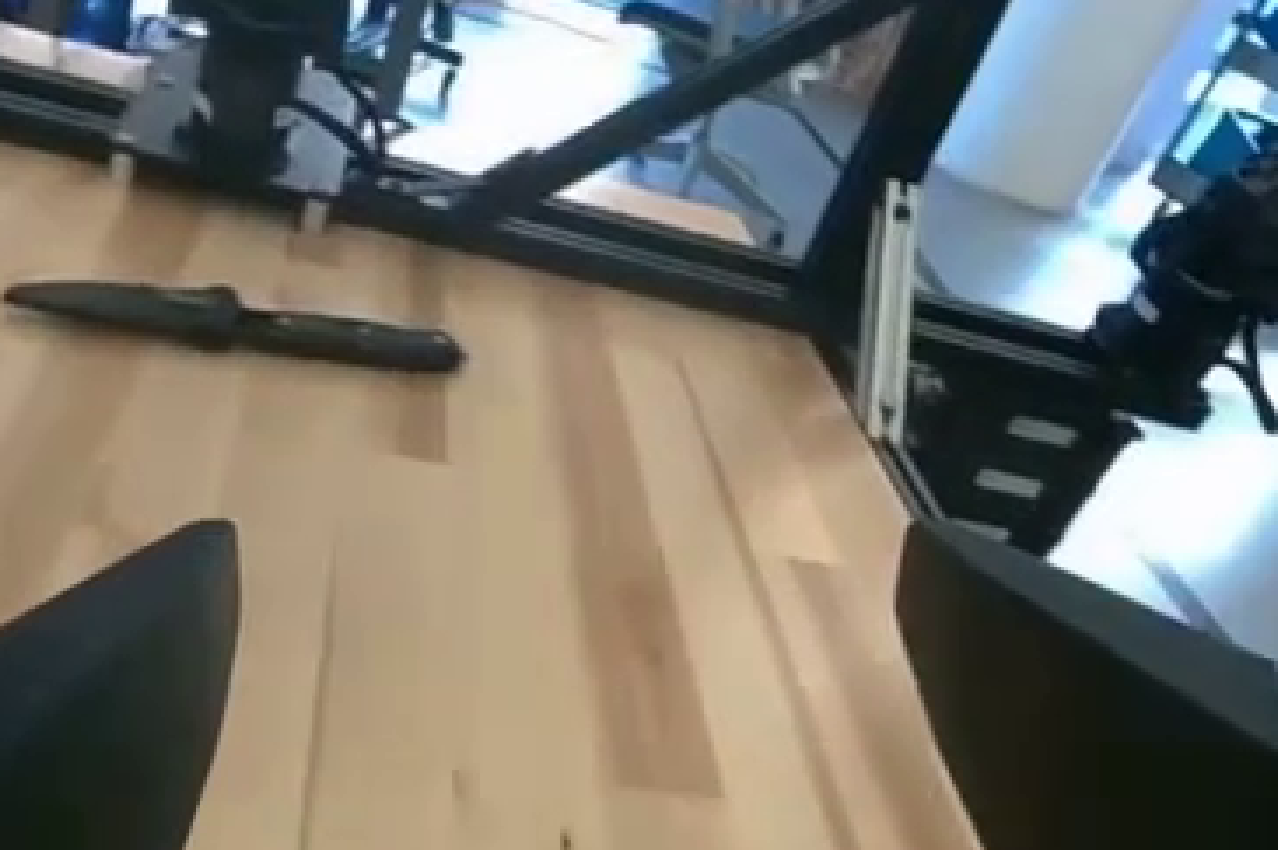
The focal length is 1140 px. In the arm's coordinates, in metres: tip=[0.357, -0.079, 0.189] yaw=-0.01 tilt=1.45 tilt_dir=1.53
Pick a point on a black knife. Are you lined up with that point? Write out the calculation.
Black knife: at (194, 316)
Going straight down, the gripper lands: below the image
Offset right in the image ≈ -0.098 m
Offset up in the image ≈ 0.366 m
Image right, in the arm's axes = (cos(yaw), sin(yaw)) = (cos(-0.01), sin(-0.01)) = (1.000, -0.010)
Image up, in the arm's axes = (-sin(yaw), cos(yaw)) = (0.010, 1.000)
Move = offset right × image right + offset up × image up = -0.098 × (1.000, -0.010) + 0.366 × (0.010, 1.000) = (-0.094, 0.367) m
Goal = tip + move = (0.357, -0.079) + (-0.094, 0.367) = (0.263, 0.288) m
Distance to move = √((-0.094)² + 0.367²) = 0.379 m
Lined up (within 0.02 m)? 0.379 ≥ 0.02, so no
